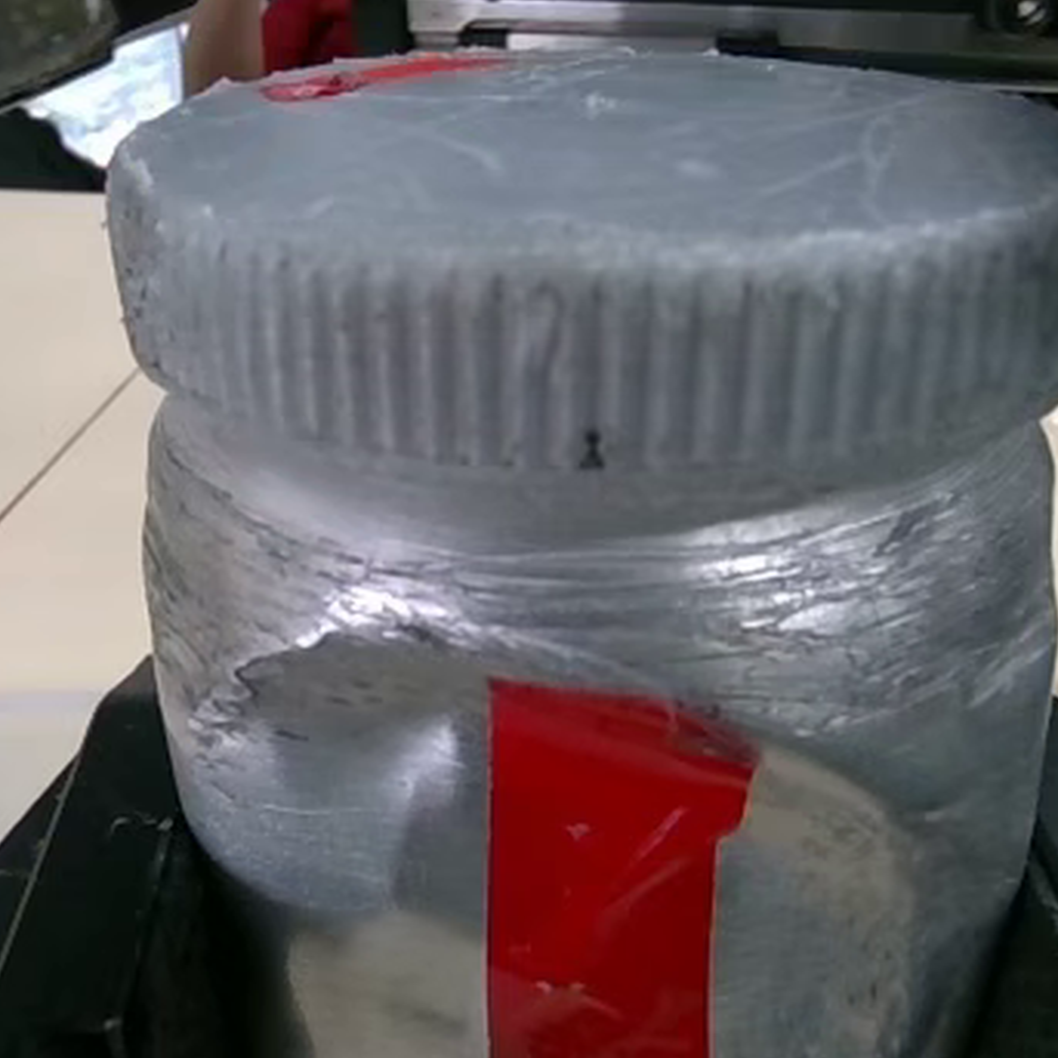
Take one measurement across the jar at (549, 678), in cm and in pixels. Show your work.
True size ≈ 4.7 cm
Opposite edges: (158, 678), (1050, 678)
Size in pixels = 1050 - 158 = 892 px
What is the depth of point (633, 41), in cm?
10.3
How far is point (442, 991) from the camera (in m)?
0.06
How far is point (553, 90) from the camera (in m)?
0.07
